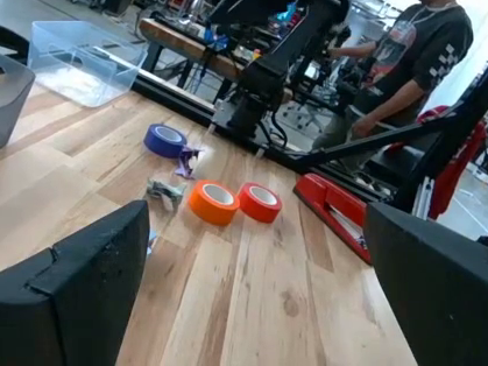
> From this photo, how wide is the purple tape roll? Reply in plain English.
The breadth of the purple tape roll is about 0.059 m.
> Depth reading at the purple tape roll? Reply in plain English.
The picture puts the purple tape roll at a depth of 0.553 m.
